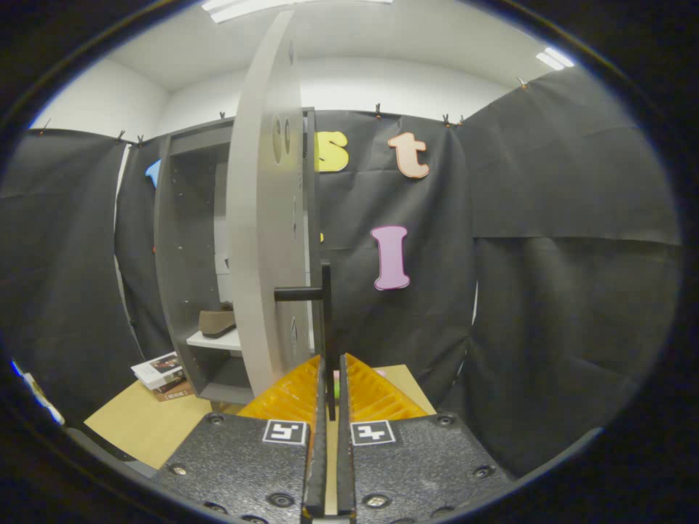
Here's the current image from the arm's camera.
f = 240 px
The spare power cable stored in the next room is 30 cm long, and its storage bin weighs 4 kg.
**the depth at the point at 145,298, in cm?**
80.8

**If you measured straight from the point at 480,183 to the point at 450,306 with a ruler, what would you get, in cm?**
69.4

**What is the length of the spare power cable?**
30 cm

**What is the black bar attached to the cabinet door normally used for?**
Opening and closing the door

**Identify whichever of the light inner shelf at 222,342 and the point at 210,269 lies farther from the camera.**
point at 210,269

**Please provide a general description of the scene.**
A gripper with black and orange fingers is positioned in front of a grey cabinet whose door stands open. Dark fabric covers the surrounding walls, and several colourful letters are attached to it. Pale walls and ceiling lights are visible above the fabric.

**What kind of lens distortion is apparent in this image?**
Strong fisheye distortion

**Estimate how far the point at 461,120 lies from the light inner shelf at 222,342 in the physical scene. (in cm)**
148.6

